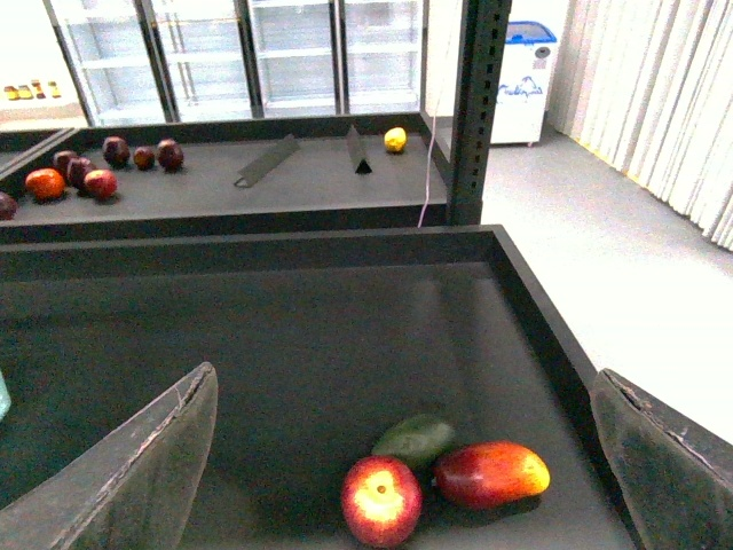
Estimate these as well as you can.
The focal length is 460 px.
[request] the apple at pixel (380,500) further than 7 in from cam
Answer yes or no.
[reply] Yes.
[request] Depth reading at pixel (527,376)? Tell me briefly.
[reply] Estimated at 25.5 in.
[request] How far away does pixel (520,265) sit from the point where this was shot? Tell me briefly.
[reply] Depth: 30.8 in.
